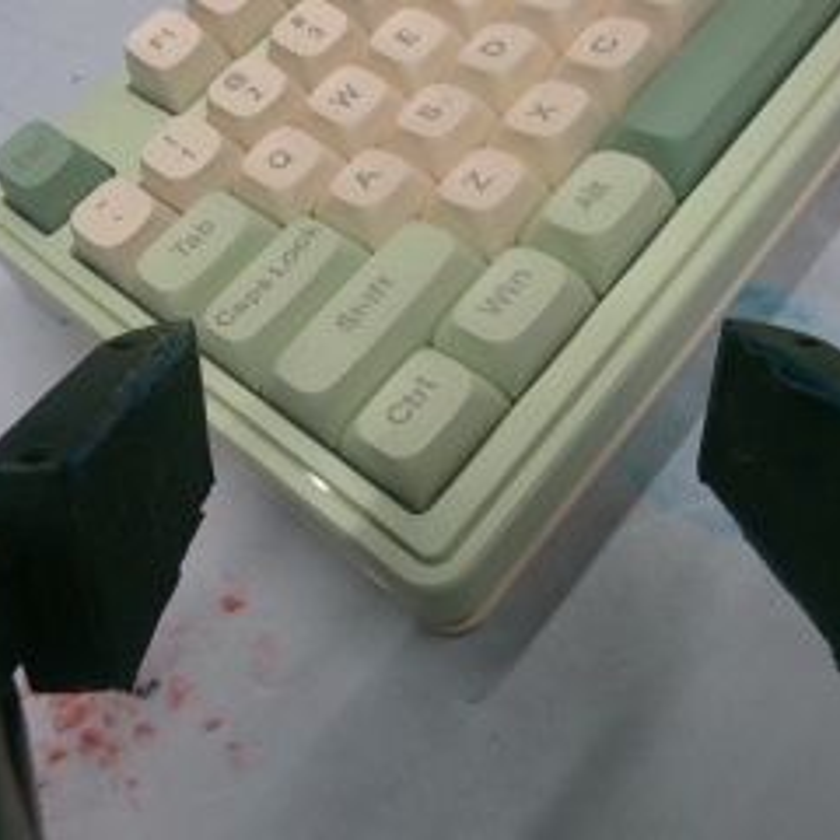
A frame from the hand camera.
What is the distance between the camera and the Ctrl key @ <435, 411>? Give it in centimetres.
11.4
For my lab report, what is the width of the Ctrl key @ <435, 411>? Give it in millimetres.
21
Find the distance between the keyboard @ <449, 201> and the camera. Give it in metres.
0.130
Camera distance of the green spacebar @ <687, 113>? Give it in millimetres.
129
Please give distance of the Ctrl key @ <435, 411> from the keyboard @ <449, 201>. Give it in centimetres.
4.0
